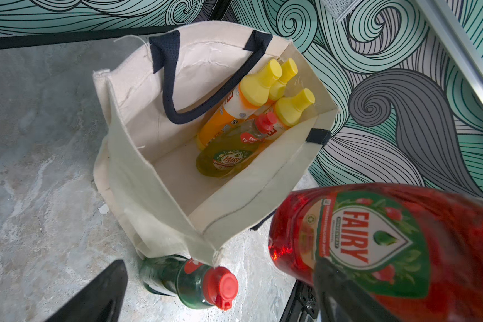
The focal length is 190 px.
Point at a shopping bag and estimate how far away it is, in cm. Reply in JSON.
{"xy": [179, 211], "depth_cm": 13.8}
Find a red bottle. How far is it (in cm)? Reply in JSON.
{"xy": [405, 239], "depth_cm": 12.6}
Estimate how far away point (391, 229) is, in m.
0.133
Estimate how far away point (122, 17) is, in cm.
46.7
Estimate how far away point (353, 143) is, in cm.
60.5
